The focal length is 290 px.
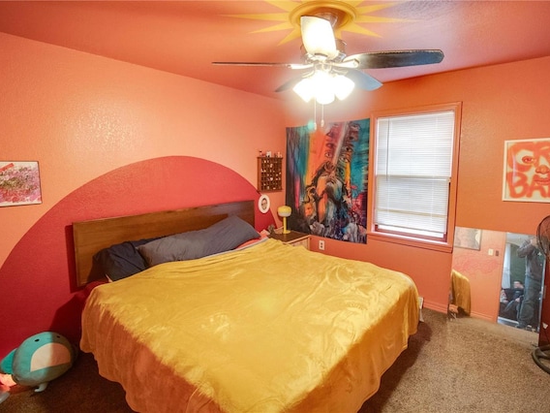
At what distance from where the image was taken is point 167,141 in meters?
2.94

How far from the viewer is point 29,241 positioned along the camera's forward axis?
223 centimetres

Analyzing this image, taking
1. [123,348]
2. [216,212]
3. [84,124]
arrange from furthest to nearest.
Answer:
[216,212] → [84,124] → [123,348]

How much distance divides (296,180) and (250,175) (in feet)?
2.36

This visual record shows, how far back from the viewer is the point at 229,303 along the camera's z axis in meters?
1.94

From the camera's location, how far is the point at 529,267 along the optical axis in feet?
8.09

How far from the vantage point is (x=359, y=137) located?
11.3 ft

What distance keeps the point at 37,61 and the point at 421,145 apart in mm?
3467

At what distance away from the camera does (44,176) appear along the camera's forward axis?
7.44ft

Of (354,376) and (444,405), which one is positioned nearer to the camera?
(354,376)

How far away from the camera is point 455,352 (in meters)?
2.38

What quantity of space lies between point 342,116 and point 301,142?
26.7 inches

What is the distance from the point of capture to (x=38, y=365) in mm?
2075

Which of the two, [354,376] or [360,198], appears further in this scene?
[360,198]

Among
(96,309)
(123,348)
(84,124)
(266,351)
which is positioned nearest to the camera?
(266,351)

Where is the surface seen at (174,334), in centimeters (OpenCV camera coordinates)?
(-54, 69, 159)

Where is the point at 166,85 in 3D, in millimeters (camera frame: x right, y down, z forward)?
(-1057, -1174, 2875)

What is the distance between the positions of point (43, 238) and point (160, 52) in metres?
1.70

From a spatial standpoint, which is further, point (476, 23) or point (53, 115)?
point (53, 115)

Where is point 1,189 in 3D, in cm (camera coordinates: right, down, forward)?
(-190, -12, 209)

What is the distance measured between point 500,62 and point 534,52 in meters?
0.27

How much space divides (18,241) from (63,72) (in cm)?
131

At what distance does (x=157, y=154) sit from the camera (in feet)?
9.45
